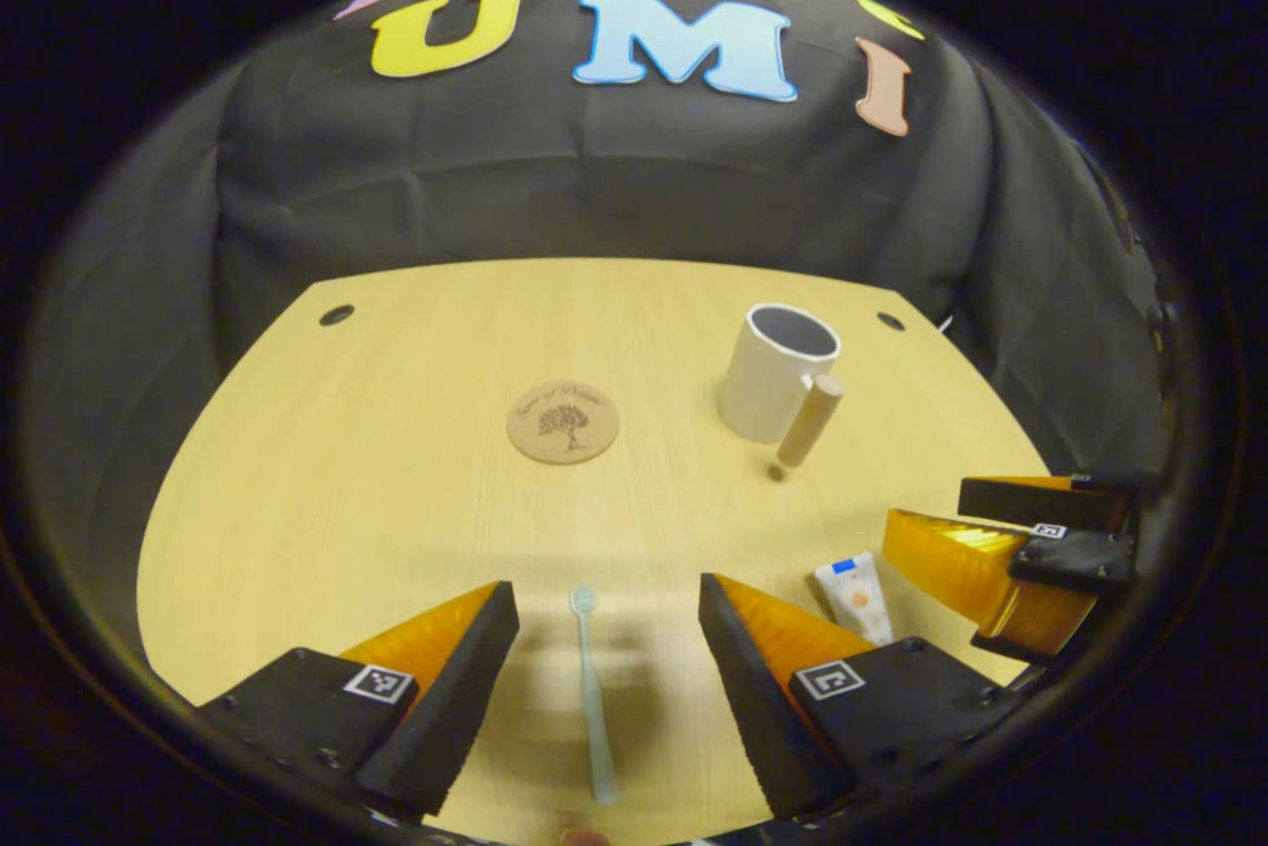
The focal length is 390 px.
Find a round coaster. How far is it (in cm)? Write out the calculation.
Location: (562, 418)
Endpoints: (508, 423), (617, 423)
Apparent size = 617 − 508 = 109 px
Actual size ≈ 9.5 cm
Depth = focal length × actual size ÷ apparent size = 390 × 9.5 ÷ 109 = 34.0 cm
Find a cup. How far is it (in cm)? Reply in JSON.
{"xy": [757, 391], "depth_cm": 29.9}
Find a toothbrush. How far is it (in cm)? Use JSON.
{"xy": [578, 604], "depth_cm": 22.2}
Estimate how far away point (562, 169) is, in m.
0.567
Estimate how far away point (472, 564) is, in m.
0.237
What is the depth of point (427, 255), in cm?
67.4
